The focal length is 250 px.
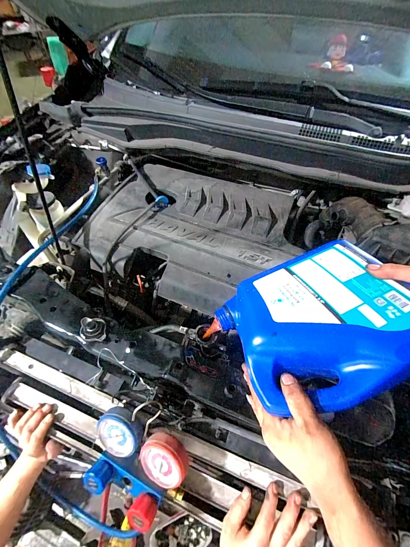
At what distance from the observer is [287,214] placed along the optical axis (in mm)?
689

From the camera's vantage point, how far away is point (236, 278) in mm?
592

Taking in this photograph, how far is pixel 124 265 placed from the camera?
63.9 cm

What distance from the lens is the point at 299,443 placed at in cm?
28.6

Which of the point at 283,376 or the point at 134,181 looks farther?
the point at 134,181

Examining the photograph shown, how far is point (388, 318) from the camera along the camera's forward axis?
32.0 centimetres

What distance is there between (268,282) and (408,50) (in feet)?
2.691

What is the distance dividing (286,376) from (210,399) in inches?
5.42

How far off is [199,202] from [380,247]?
1.489 ft

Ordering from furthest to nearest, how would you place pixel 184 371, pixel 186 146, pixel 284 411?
1. pixel 186 146
2. pixel 184 371
3. pixel 284 411

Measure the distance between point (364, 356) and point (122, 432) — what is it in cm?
36.8

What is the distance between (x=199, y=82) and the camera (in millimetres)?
722

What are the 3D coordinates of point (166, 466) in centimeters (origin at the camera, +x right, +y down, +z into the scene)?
(-5.8, 28.9, 39.0)

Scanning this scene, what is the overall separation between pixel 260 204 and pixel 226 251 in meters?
0.198

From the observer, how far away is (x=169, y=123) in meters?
0.716

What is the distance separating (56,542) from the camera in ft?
3.132

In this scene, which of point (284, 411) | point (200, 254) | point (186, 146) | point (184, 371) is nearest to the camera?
point (284, 411)

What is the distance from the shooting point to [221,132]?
0.671m

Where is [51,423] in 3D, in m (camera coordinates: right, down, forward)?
(-0.292, 0.283, 0.493)

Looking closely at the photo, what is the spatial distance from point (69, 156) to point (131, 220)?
387 millimetres

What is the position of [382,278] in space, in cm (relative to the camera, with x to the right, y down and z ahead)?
(25.5, 0.7, 36.2)

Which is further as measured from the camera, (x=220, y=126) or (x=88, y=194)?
(x=88, y=194)

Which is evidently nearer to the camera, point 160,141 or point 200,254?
point 200,254
